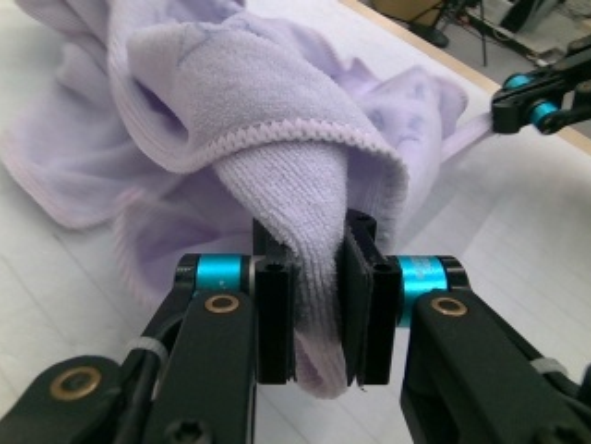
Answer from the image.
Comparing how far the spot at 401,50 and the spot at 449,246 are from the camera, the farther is the spot at 401,50.
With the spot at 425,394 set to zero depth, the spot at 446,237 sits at 166 mm.
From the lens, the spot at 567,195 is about 322 mm away.
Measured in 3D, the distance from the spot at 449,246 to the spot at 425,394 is 175 mm.
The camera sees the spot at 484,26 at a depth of 2877 mm.
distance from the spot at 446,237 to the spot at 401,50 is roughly 264 mm
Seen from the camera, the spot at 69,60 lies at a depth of 203 mm.
